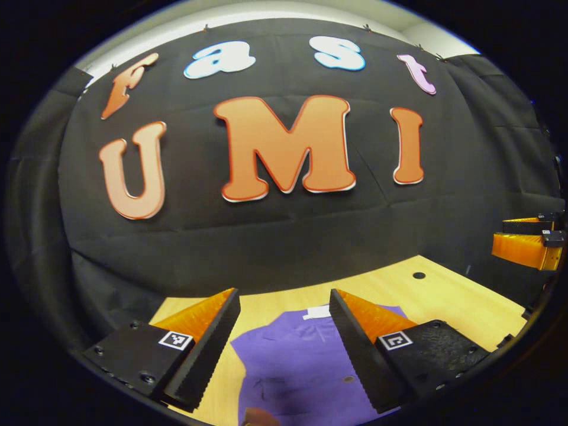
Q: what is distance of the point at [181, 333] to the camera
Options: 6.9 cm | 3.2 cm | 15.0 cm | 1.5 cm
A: 6.9 cm
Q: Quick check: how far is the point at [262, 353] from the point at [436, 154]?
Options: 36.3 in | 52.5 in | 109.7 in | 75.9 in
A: 36.3 in
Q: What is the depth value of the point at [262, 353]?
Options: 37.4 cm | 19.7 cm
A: 37.4 cm
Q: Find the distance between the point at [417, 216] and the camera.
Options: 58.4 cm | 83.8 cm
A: 58.4 cm
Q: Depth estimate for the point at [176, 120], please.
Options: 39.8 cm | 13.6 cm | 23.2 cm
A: 39.8 cm
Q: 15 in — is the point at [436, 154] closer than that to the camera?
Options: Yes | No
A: No
